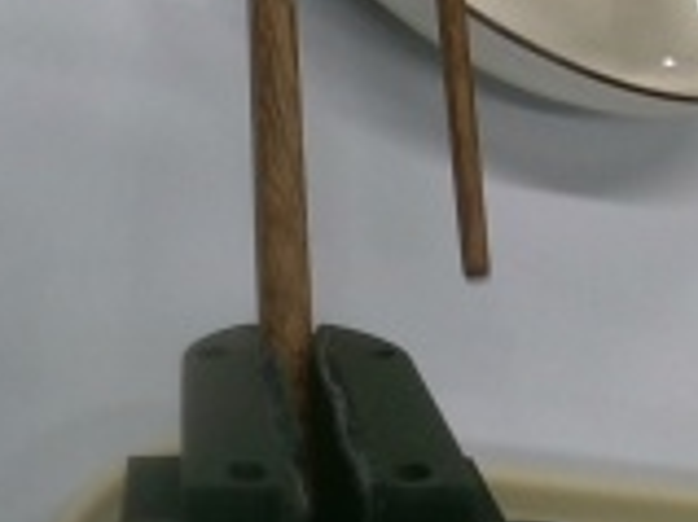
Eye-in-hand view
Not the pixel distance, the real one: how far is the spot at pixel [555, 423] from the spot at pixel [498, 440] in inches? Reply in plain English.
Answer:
My estimate is 0.6 in.
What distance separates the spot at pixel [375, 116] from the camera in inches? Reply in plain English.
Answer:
8.8 in.
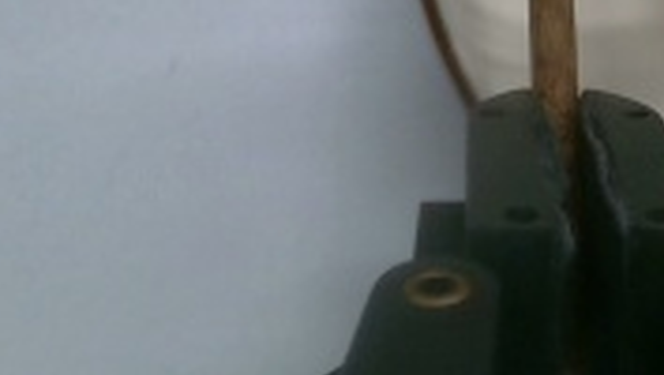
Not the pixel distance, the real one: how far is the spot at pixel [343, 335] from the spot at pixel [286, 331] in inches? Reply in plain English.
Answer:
My estimate is 0.3 in.
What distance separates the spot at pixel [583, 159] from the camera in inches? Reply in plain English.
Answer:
3.6 in.
